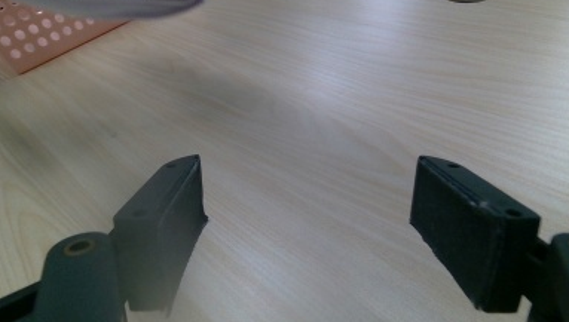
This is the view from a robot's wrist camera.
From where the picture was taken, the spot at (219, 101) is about 27 centimeters away.
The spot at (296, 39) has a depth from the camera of 33 centimeters.
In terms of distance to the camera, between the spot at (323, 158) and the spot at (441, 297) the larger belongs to the spot at (323, 158).
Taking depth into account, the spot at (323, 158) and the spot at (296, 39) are 17 centimeters apart.
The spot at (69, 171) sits 24 centimeters from the camera.
